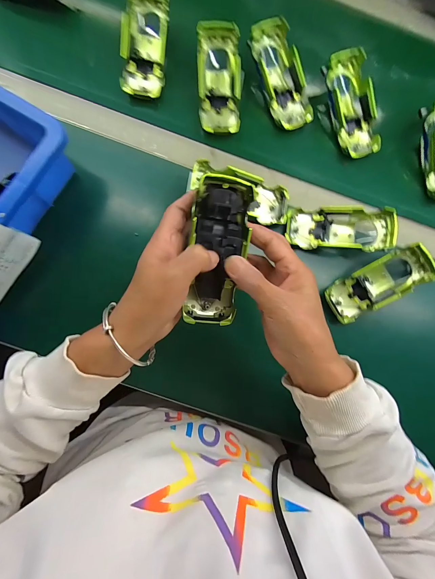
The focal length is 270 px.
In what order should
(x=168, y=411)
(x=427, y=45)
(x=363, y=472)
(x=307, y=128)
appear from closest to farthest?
(x=363, y=472) < (x=168, y=411) < (x=307, y=128) < (x=427, y=45)

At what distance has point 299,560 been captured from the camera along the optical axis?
17.5 centimetres

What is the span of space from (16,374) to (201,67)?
42.0 centimetres

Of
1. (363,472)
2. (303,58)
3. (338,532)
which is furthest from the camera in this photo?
(303,58)

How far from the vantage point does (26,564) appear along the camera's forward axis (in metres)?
0.151

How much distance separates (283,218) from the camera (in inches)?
14.34

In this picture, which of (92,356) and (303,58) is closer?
(92,356)

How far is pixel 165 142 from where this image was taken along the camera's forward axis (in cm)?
37.5

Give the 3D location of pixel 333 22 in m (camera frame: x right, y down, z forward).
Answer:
(0.207, -0.480, 0.484)

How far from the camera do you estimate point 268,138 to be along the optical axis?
40.8 centimetres

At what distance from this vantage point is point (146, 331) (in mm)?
217

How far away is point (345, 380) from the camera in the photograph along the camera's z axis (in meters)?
0.231

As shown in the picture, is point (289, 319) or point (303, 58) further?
point (303, 58)

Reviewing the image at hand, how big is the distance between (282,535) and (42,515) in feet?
0.537

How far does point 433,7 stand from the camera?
42.4 centimetres

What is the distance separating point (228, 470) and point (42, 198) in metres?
0.356

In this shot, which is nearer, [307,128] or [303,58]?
[307,128]

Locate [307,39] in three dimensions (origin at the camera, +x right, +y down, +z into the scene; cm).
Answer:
(17.1, -47.6, 51.3)

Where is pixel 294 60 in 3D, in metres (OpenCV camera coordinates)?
(0.108, -0.321, 0.379)

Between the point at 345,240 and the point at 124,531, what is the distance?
0.384m

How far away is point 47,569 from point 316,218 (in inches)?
15.93

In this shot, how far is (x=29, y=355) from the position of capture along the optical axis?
249 mm

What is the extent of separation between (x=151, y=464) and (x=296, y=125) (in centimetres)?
45.7
